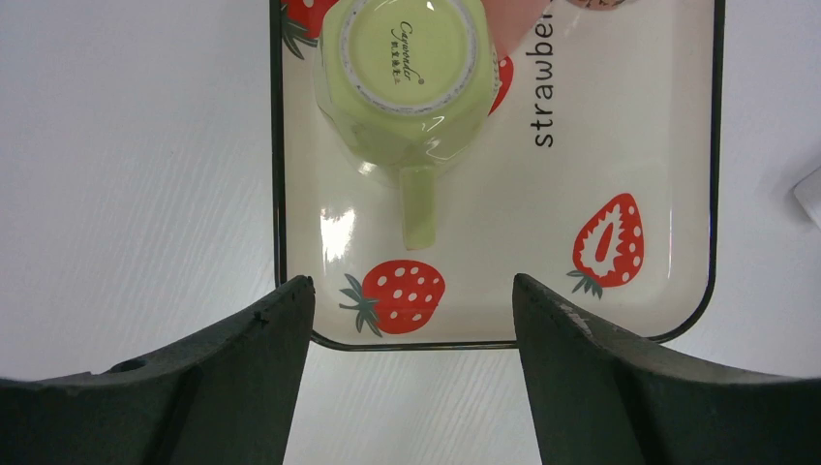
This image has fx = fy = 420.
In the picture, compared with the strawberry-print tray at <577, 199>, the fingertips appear lower.
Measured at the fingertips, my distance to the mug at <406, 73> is 2.9 inches.
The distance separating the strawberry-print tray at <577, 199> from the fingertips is 6.2 inches.
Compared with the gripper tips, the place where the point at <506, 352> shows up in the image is lower.
